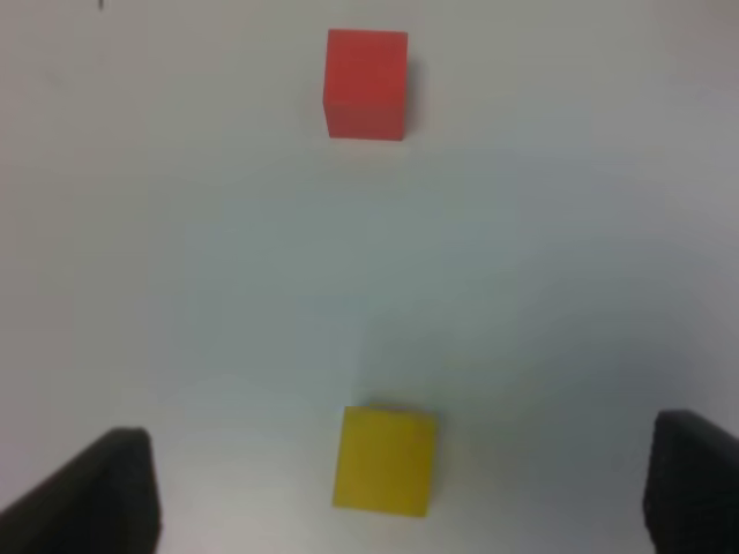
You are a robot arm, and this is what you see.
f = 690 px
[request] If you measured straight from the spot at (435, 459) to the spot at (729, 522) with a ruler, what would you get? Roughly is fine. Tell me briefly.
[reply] It's about 10 in.
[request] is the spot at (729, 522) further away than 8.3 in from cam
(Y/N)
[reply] N.
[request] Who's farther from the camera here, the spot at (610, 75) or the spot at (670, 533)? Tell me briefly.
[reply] The spot at (610, 75) sits farther back.
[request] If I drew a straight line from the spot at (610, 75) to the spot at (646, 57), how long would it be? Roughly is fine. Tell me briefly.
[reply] They're about 1 in apart.
